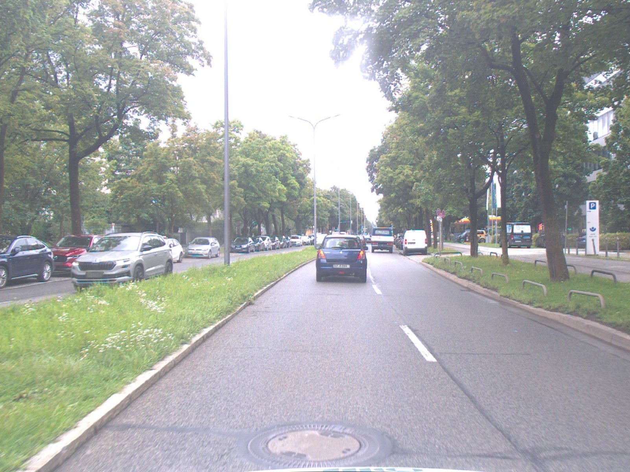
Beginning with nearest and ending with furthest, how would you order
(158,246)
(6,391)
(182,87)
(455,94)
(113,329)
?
(6,391) < (113,329) < (158,246) < (455,94) < (182,87)

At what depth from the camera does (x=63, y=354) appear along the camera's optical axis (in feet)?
22.4

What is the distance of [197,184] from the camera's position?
45768mm

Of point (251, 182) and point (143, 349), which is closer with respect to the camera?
point (143, 349)

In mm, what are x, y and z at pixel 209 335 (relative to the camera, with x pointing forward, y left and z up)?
(9270, 1522, -1368)

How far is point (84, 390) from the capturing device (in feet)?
18.6

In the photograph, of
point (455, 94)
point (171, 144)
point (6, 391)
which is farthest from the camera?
point (171, 144)

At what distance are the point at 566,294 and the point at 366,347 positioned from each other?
7.61 m

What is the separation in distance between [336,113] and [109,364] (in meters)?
44.4

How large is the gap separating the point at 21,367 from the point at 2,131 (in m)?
27.5

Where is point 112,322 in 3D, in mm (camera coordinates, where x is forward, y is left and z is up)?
(8251, 2590, -1053)

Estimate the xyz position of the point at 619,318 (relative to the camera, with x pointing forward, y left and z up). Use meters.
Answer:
(9.95, -4.85, -1.25)

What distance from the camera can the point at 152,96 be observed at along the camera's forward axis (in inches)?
1217

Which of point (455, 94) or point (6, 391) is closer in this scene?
point (6, 391)

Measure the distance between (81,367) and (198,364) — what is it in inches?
53.9

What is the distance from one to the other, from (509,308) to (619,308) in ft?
9.59

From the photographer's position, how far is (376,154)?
211 feet

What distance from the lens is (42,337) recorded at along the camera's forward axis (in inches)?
292

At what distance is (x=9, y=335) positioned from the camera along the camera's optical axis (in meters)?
7.45

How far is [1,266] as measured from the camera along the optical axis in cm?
2099

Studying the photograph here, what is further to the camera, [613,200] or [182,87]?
[613,200]

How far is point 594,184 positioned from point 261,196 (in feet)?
125

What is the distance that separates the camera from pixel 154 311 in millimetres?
9653
